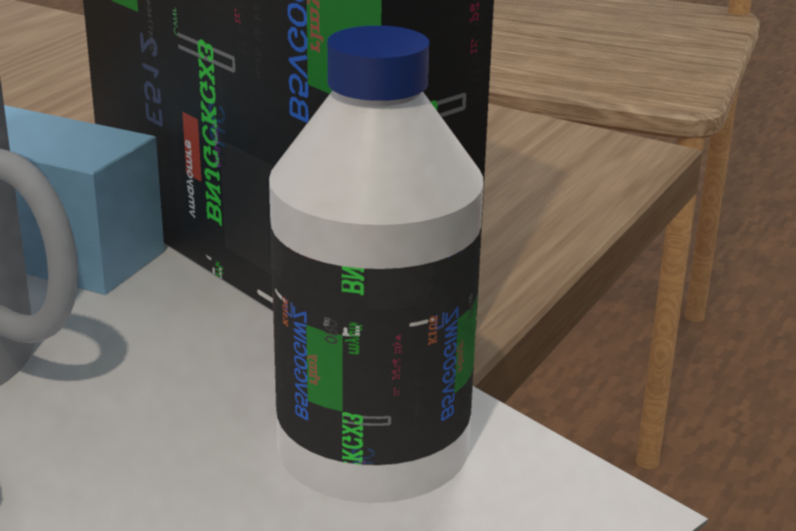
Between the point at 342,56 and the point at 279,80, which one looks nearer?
the point at 342,56

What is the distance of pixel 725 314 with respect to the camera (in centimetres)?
192.0

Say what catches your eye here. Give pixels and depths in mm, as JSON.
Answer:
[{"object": "bottle", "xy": [375, 280], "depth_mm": 383}]

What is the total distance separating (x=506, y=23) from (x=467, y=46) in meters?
1.205

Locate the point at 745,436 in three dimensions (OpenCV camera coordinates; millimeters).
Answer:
(440, 216, 1649)

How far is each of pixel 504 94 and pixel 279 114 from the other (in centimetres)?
96.7

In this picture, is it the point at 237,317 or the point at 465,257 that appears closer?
the point at 465,257

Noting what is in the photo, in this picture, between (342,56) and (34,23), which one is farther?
(34,23)

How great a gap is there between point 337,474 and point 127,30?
0.753 feet

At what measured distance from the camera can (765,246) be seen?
6.953 feet

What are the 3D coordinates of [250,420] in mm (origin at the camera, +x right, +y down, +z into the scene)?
(-52, 55, 461)

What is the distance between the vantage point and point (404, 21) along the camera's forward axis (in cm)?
43.0

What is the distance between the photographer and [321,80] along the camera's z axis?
0.457 metres

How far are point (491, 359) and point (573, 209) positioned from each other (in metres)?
0.145

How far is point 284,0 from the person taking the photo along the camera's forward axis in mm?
458

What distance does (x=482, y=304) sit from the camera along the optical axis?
1.776ft

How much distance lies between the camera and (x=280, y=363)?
41.9cm

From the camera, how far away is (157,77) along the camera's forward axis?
0.540 meters
